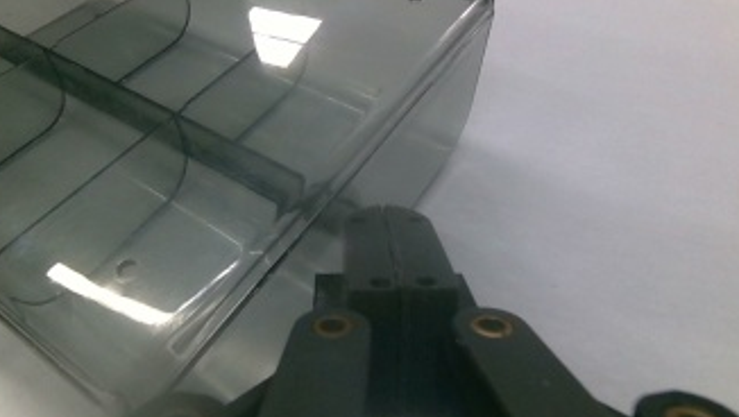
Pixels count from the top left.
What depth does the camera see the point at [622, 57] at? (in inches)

7.6 in

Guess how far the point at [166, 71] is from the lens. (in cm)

19.7 cm

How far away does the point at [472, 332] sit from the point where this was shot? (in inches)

2.6 in

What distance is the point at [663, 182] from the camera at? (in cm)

15.8 cm

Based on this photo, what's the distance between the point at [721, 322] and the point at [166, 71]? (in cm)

20.4 cm

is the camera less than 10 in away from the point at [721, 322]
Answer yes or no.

yes

